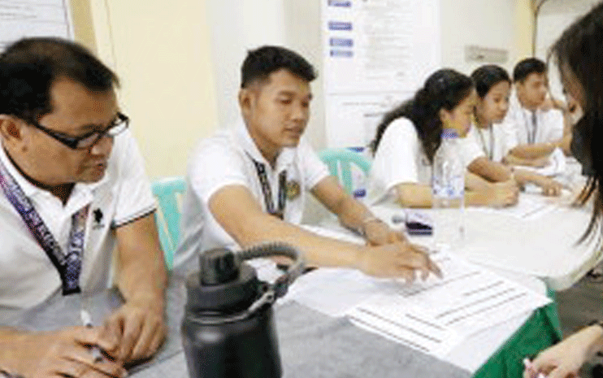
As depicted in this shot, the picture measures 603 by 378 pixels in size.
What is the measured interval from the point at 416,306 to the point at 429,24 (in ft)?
8.58

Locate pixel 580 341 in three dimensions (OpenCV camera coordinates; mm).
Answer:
(520, 284, 882)

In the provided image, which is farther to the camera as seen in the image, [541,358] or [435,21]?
[435,21]

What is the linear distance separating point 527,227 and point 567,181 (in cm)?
81

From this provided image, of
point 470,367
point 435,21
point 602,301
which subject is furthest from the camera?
point 435,21

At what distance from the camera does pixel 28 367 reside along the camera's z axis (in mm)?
807

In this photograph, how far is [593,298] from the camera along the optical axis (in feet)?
8.75

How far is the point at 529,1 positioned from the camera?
4.47 m

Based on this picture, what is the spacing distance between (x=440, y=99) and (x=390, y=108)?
736mm

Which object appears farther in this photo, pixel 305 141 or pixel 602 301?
pixel 602 301

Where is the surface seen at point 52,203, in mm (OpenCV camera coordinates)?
(-559, 37, 1263)

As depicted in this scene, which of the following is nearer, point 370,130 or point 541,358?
point 541,358

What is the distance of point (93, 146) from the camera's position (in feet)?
3.74

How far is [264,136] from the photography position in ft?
5.63

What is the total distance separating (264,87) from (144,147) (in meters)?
0.70

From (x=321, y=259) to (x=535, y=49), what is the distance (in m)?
4.31

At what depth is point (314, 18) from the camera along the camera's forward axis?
9.82 ft

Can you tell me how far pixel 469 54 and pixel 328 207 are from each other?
2.65m

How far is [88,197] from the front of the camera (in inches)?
51.6

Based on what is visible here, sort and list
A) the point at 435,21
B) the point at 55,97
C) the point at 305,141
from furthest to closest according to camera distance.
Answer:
the point at 435,21 → the point at 305,141 → the point at 55,97

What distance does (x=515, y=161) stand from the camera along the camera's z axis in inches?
116

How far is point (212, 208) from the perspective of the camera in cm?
144

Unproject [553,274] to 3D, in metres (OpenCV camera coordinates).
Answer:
(0.58, 0.20, 1.10)
